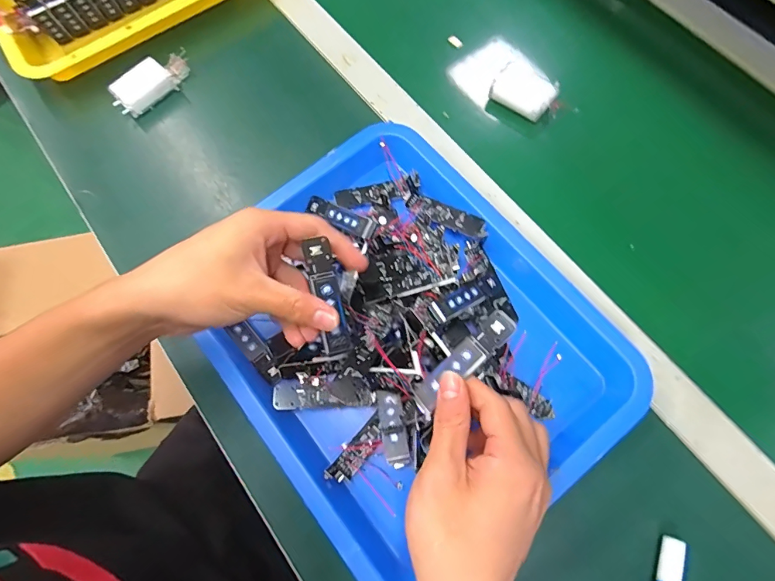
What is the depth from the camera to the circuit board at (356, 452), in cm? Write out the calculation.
Edge pixels: (379, 419), (325, 479)
Physical size parallel to the image plane ~ 6.2 cm
Size in the image = sqrt((379 - 325)**2 + (479 - 419)**2) = 81 px
Focal length ~ 430 px
Distance = focal length * physical size / size in the image = 430 * 6.2 / 81 = 32.9 cm
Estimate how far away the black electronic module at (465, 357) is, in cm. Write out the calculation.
Edge pixels: (417, 406), (509, 317)
Physical size parallel to the image plane ~ 8.1 cm
Size in the image = sqrt((509 - 417)**2 + (406 - 317)**2) = 128 px
Distance = focal length * physical size / size in the image = 430 * 8.1 / 128 = 27.2 cm
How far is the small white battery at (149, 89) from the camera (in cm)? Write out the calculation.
Edge pixels: (113, 106), (184, 58)
Physical size parallel to the image plane ~ 9.1 cm
Size in the image = sqrt((184 - 113)**2 + (106 - 58)**2) = 86 px
Distance = focal length * physical size / size in the image = 430 * 9.1 / 86 = 45.5 cm
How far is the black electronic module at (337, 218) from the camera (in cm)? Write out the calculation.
Edge pixels: (307, 205), (374, 233)
Physical size parallel to the image plane ~ 6.3 cm
Size in the image = sqrt((374 - 307)**2 + (233 - 205)**2) = 73 px
Distance = focal length * physical size / size in the image = 430 * 6.3 / 73 = 37.1 cm
